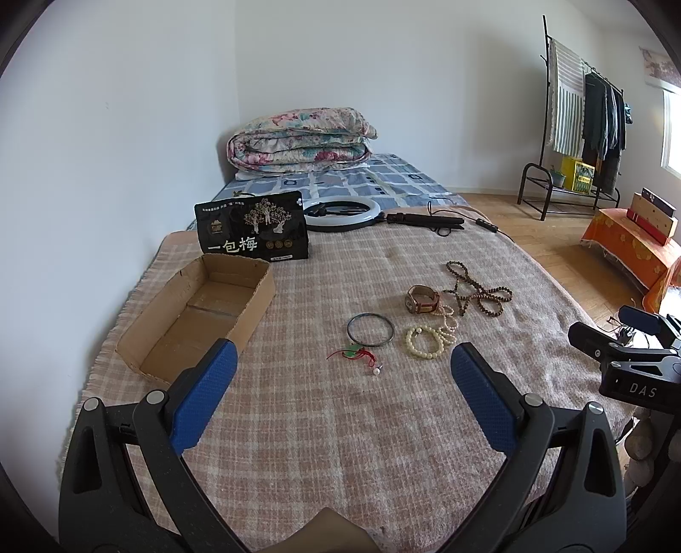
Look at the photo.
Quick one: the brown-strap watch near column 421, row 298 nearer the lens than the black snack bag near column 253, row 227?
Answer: yes
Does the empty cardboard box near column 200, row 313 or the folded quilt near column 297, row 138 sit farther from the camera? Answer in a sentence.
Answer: Comparing the folded quilt near column 297, row 138 and the empty cardboard box near column 200, row 313, the more distant object is the folded quilt.
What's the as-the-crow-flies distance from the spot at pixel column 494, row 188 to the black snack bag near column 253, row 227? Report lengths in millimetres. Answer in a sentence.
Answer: The black snack bag near column 253, row 227 lies at a distance from the spot at pixel column 494, row 188 of about 2132 millimetres.
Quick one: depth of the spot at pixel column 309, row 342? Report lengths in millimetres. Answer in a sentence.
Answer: The camera is separated from the spot at pixel column 309, row 342 by 370 millimetres.
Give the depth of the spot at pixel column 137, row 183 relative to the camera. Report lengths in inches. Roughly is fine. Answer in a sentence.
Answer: From the lens, the spot at pixel column 137, row 183 is about 20 inches away.
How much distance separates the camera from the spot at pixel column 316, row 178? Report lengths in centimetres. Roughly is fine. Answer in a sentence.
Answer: From the viewpoint of this photo, the spot at pixel column 316, row 178 is 114 centimetres away.
